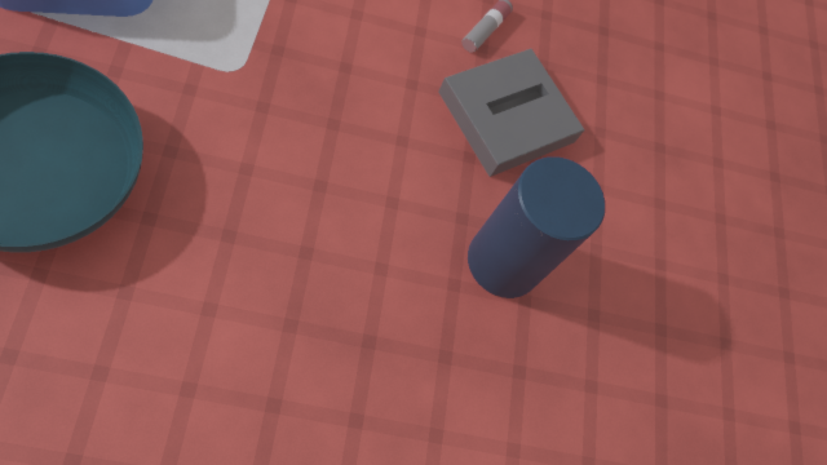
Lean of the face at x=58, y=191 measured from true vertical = 90°
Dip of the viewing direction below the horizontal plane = 63°
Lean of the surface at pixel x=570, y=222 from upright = 90°
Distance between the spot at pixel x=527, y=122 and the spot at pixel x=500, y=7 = 85 mm
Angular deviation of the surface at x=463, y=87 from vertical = 90°
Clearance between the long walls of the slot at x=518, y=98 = 8 mm
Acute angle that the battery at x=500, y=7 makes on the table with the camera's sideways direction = 54°
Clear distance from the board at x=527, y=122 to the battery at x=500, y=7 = 15 mm
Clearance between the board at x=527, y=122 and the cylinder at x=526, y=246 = 30 mm
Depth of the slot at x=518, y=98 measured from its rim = 8 mm
